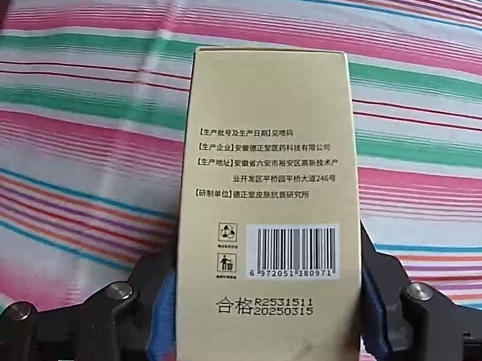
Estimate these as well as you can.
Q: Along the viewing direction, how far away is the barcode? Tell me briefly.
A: About 0.09 m.
